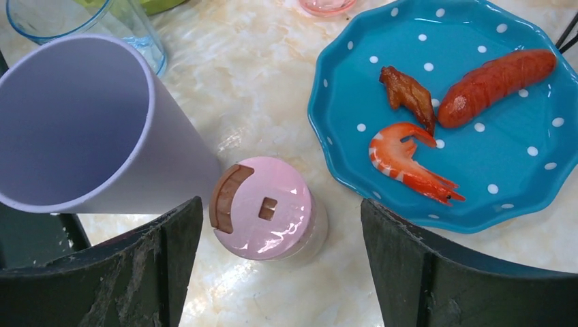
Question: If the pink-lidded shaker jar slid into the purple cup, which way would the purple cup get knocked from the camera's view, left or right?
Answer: left

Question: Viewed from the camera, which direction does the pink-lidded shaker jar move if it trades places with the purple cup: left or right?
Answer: left

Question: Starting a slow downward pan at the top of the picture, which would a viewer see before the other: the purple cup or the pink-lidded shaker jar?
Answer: the purple cup

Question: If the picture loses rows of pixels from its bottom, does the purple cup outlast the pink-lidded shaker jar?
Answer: yes

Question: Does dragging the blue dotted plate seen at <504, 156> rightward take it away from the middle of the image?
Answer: yes

